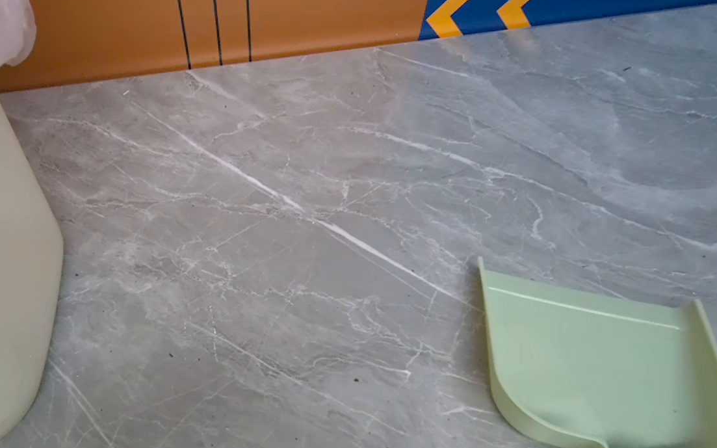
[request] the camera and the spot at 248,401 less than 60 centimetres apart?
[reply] Yes.
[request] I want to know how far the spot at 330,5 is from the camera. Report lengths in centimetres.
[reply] I'd estimate 51.8 centimetres.
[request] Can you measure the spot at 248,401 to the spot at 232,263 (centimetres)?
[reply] Approximately 10.2 centimetres.
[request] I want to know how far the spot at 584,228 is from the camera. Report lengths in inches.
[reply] Estimated at 15.1 inches.
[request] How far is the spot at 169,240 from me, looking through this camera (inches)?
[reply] Its depth is about 12.6 inches.
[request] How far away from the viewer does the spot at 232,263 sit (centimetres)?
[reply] About 31.7 centimetres.
